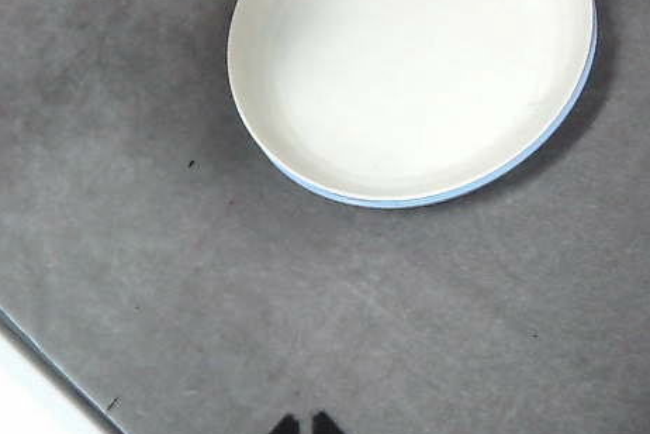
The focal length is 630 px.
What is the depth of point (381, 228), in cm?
35.8
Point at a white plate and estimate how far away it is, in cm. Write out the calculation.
Position in the image: (412, 66)
Edges: (228, 77), (587, 77)
Span in pixels = 587 - 228 = 359 px
Actual span ~ 20.2 cm
Distance from the camera = focal length * actual span / span in pixels = 630 * 20.2 / 359 = 35.4 cm
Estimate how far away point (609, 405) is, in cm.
29.8
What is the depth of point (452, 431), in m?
0.315
